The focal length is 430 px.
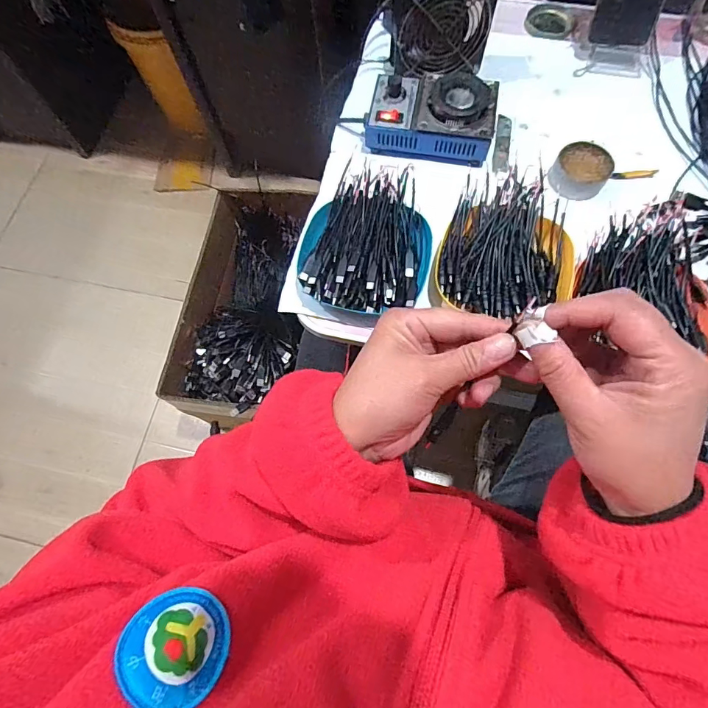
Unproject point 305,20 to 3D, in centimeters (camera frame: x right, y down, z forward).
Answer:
(-8.6, -59.2, 76.3)

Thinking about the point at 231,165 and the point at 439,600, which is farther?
the point at 231,165

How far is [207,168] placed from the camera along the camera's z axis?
1.19 meters

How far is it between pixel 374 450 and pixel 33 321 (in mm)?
1207

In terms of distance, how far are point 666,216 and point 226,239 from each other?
2.455ft

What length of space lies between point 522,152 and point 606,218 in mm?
143

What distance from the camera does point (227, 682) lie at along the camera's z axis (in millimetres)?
209

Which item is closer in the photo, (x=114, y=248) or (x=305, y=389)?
(x=305, y=389)

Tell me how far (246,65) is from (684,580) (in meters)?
0.99

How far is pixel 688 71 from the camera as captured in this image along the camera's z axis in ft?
1.89

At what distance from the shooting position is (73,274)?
45.12 inches

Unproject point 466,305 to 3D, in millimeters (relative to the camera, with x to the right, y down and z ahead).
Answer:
(116, -51, 443)

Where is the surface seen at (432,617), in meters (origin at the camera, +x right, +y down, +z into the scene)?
(0.046, 0.155, 0.254)

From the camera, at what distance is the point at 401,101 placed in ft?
1.70

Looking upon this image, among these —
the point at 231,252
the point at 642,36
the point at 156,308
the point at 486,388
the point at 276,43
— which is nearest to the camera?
the point at 486,388

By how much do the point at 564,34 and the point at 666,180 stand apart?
0.890 ft

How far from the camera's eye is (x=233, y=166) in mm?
1144

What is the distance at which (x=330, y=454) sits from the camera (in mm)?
245

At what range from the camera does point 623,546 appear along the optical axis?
0.741 feet

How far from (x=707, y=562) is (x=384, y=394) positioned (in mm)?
180

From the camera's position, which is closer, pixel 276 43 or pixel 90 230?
pixel 276 43

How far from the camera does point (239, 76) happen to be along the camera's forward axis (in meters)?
0.88

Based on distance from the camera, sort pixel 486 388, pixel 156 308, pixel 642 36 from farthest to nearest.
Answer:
pixel 156 308
pixel 642 36
pixel 486 388
